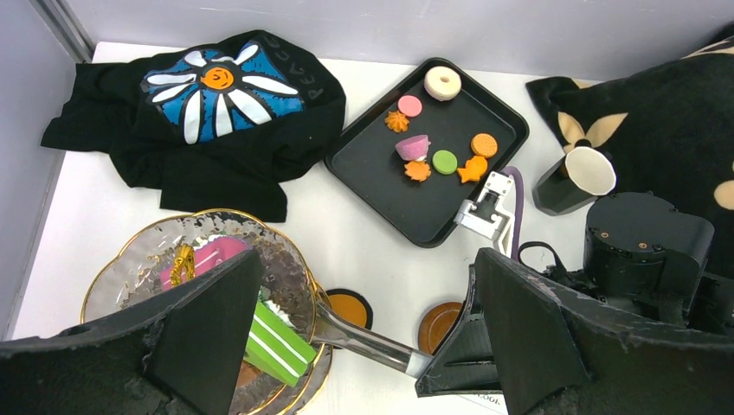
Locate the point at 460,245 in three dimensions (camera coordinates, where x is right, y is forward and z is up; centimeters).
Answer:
(14.0, 59.9, -6.0)

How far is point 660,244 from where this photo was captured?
22.9 centimetres

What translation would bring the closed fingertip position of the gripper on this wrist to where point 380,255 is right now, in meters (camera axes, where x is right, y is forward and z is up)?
(0.013, 0.419, -0.052)

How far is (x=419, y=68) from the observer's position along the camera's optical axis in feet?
2.287

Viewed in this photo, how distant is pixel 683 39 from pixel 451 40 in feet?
1.498

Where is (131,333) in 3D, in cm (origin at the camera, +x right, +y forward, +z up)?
(-4.5, 7.0, -2.3)

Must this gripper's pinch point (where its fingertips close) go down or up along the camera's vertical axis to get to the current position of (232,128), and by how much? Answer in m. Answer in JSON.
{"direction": "up", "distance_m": 0.138}

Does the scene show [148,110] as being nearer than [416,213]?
Yes

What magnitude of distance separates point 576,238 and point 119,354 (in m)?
0.696

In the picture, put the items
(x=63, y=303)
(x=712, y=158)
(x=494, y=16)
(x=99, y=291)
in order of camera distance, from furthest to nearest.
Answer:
(x=494, y=16)
(x=712, y=158)
(x=63, y=303)
(x=99, y=291)

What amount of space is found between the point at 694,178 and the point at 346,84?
56.8cm

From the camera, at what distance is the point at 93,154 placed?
1.799 ft

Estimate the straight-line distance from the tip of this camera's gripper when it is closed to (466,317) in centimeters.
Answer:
18.9

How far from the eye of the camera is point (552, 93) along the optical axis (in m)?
0.732

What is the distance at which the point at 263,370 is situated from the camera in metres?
0.256

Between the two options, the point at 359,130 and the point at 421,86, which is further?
the point at 421,86

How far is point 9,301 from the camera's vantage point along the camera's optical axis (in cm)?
48.0

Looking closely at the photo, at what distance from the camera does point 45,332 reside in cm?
45.3

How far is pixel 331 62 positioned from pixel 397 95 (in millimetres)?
138

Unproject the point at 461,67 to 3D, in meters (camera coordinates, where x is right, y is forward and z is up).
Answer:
(0.176, 0.743, 0.281)

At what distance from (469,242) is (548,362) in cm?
52.6

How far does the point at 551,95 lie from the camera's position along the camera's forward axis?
73.2 cm

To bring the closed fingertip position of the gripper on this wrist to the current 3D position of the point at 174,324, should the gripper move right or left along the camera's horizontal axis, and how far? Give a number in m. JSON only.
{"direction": "left", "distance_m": 0.042}

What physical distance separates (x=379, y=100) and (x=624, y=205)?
467 mm

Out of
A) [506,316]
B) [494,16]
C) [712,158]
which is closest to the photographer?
[506,316]

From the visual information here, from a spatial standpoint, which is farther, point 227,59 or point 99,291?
point 227,59

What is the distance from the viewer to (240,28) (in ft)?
2.034
